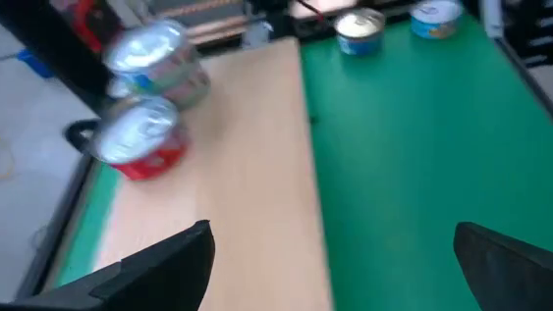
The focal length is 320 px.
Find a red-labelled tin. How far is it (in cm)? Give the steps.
Location: (138, 141)
Endpoints: (98, 157), (180, 119)
Size in pixels = √((180 − 98)² + (157 − 119)²) = 90 px
True size ≈ 8.1 cm
Depth = focal length × true size ÷ size in pixels = 320 × 8.1 ÷ 90 = 28.8 cm
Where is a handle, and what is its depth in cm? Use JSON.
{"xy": [82, 127], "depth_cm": 59.2}
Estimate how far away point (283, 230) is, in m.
0.245
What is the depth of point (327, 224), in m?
0.406
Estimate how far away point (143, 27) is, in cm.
35.2
